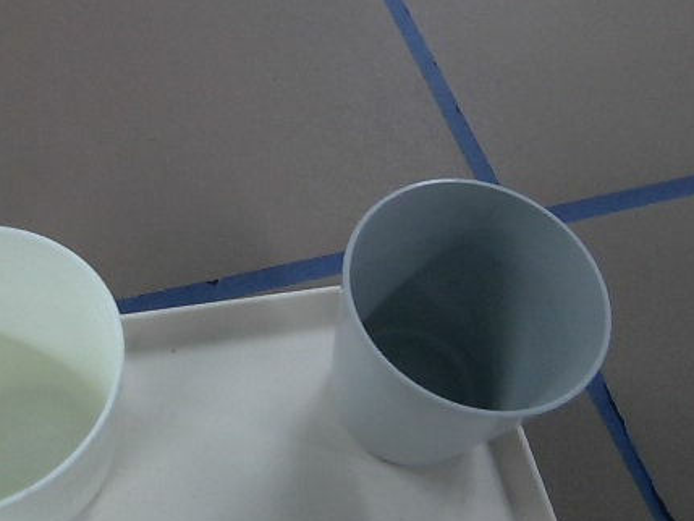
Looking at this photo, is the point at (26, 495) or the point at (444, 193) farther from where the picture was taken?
point at (444, 193)

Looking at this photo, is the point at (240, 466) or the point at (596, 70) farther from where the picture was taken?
point at (596, 70)

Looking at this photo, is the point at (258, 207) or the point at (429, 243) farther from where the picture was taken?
point at (258, 207)

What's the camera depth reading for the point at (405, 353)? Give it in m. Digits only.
0.289

